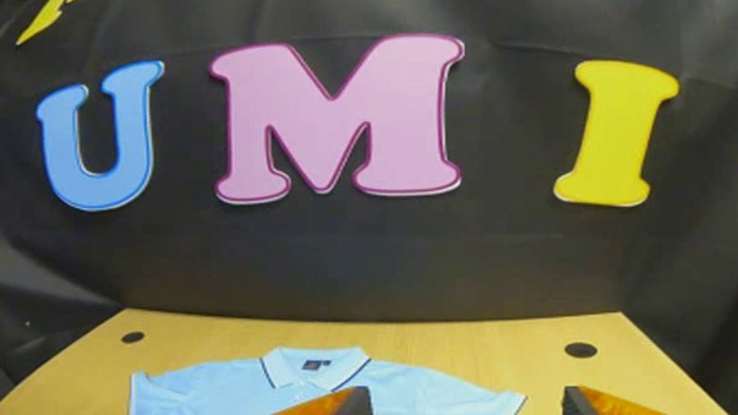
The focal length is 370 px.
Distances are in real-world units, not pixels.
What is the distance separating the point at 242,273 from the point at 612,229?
0.68 m

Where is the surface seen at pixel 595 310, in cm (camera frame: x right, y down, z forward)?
(44.5, 22.7, 61.2)

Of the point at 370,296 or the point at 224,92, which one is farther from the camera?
the point at 370,296

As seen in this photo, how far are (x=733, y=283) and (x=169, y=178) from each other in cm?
115.4

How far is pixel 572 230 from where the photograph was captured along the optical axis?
0.55 meters

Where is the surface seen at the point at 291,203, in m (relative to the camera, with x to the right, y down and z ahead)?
(-0.126, -0.010, 0.588)

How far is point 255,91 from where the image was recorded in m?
0.51

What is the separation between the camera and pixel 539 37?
1.418 feet

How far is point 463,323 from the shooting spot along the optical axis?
0.67m

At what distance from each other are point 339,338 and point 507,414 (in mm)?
356

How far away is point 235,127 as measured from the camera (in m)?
0.54

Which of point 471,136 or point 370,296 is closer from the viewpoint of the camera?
point 471,136

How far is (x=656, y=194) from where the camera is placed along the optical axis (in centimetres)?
48.7

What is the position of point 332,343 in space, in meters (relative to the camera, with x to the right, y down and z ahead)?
(-0.078, 0.277, 0.642)

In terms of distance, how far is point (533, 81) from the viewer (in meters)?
0.46

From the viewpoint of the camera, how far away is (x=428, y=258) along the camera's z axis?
60.9 centimetres

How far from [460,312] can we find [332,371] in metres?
0.27

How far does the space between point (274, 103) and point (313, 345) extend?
0.47 m

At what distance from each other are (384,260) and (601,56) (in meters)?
0.51

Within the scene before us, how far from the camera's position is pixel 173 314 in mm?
769
